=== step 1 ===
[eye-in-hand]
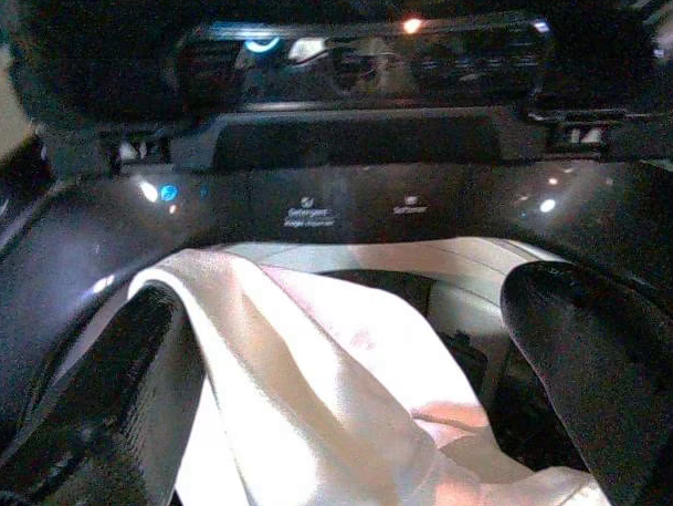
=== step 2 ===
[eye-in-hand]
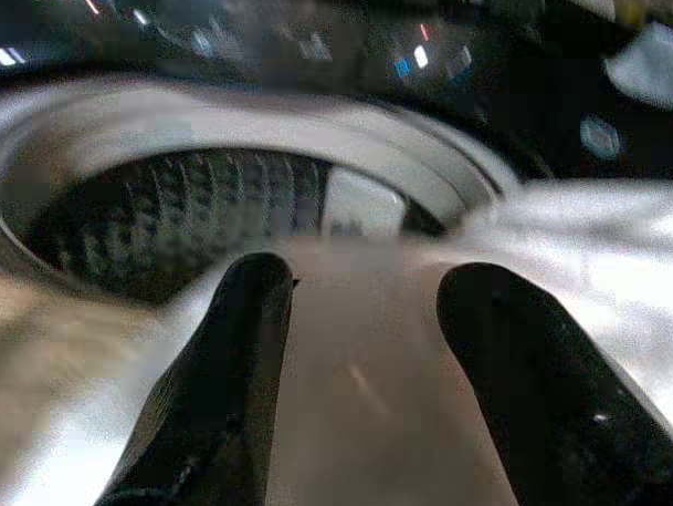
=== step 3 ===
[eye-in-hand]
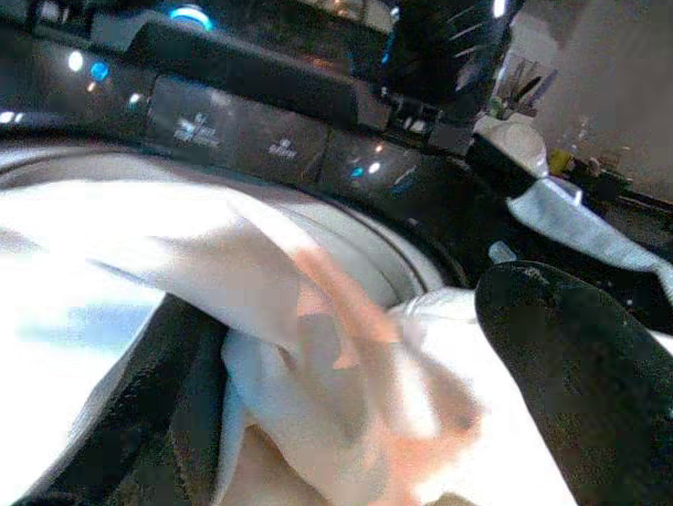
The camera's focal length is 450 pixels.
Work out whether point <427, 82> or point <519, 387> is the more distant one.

Point <427, 82>

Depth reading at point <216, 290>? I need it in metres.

Approx. 0.070 m

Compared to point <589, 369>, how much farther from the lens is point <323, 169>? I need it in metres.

Approx. 0.429 m

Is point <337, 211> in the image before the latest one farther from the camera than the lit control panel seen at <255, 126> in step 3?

Yes

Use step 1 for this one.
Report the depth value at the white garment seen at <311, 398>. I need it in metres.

Approx. 0.094 m

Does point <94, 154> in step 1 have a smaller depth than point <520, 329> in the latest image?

No

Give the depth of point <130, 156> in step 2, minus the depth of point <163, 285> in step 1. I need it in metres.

0.379 m

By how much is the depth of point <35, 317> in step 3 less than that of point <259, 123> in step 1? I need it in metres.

0.227 m

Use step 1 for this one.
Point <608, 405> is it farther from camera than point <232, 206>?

No

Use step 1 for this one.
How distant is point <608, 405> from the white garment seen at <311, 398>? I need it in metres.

Approx. 0.054 m

